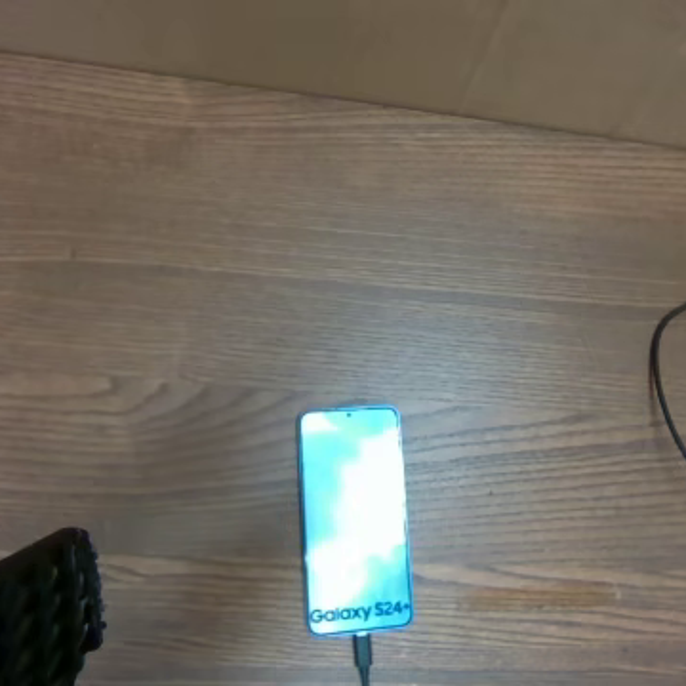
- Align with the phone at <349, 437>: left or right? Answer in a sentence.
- Relative to my fingers, the phone at <349, 437> is on my left.
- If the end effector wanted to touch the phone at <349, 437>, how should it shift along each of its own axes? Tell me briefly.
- You'd move 1.5 inches left, 7.7 inches down and 12.4 inches forward.
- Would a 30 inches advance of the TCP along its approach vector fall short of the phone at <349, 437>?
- no
